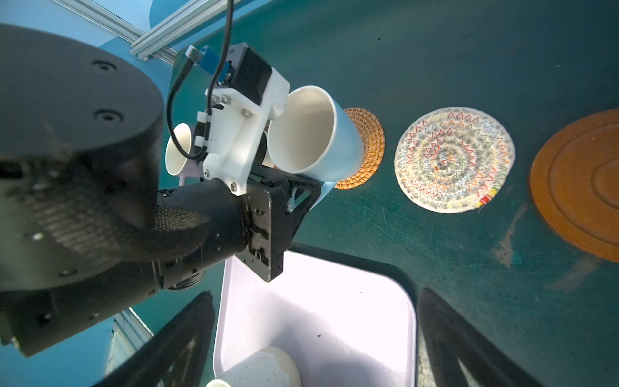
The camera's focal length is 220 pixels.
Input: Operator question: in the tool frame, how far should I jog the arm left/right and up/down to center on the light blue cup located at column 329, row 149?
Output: 20 mm to the right, 22 mm up.
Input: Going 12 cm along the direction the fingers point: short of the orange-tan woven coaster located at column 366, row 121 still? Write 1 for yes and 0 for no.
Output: 1
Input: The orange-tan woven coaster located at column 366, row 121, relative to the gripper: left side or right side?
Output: Right.
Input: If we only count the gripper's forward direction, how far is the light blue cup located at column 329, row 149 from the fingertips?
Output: Approximately 121 mm.
